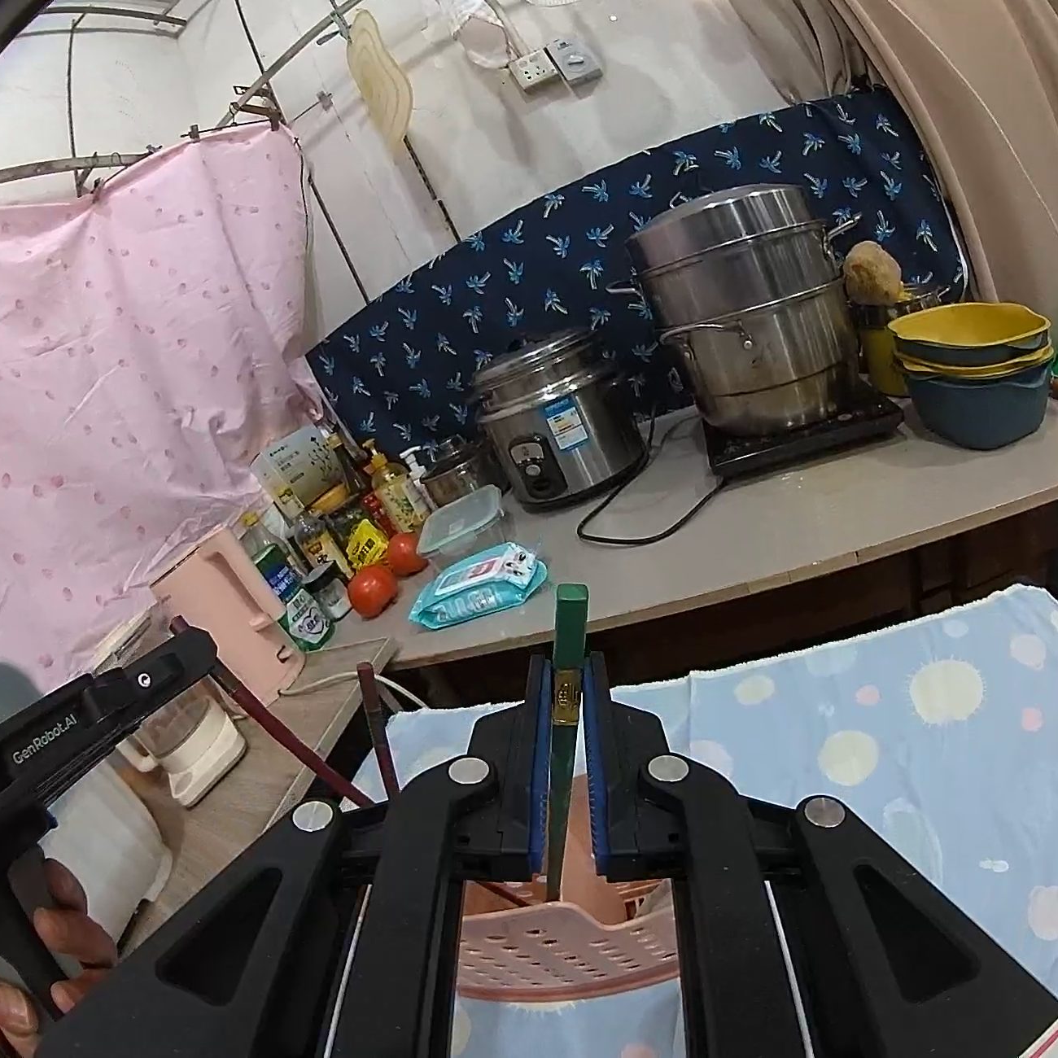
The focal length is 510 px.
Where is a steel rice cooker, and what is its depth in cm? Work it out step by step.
Position in the image: (557, 424)
Edges: (523, 344), (596, 492)
Span in the image = √((596 - 523)² + (492 - 344)²) = 165 px
Real span ≈ 25.9 cm
Distance from the camera = focal length · real span / span in the image = 510 · 25.9 / 165 = 80.1 cm
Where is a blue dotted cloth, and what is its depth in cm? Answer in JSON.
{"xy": [973, 732], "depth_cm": 24.3}
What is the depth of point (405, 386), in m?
1.09
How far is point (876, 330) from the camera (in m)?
0.62
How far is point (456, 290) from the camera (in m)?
0.93
